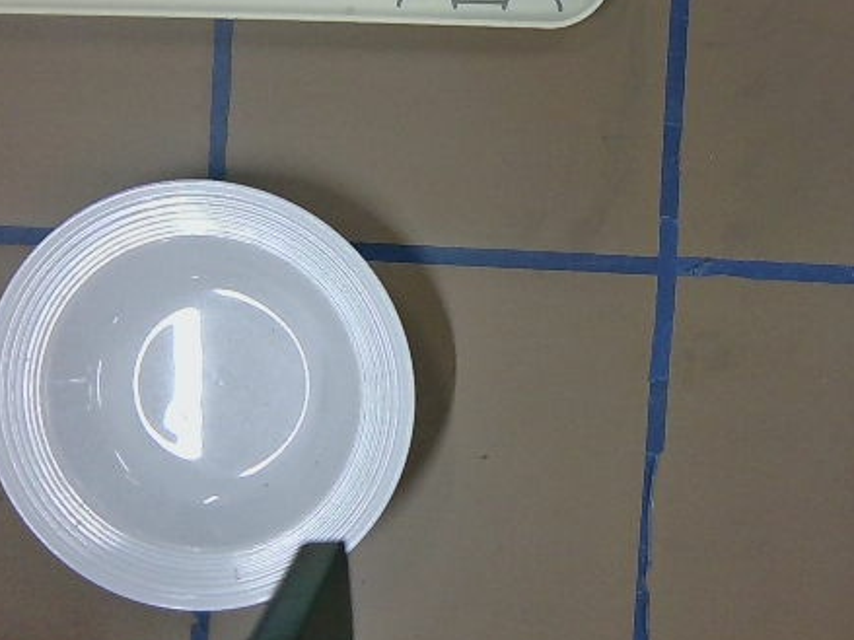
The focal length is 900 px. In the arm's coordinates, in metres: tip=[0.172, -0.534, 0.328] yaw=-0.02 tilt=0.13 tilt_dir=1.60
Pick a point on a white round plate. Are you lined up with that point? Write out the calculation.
White round plate: at (201, 380)
Going straight down, the gripper lands at: (581, 347)
Gap right in the picture ≈ -0.206 m
Gap up in the picture ≈ -0.013 m
Picture right, in the arm's axes = (cos(yaw), sin(yaw)) = (cos(-0.02), sin(-0.02)) = (1.000, -0.020)
Picture up, in the arm's axes = (-sin(yaw), cos(yaw)) = (0.020, 1.000)
Move = gap right × picture right + gap up × picture up = -0.206 × (1.000, -0.020) + (-0.013) × (0.020, 1.000) = (-0.206, -0.009) m
New position = tip + move = (0.172, -0.534) + (-0.206, -0.009) = (-0.034, -0.543) m
Length of the move = √((-0.206)² + (-0.009)²) = 0.206 m
Lined up (within 0.02 m)? 0.206 ≥ 0.02, so no
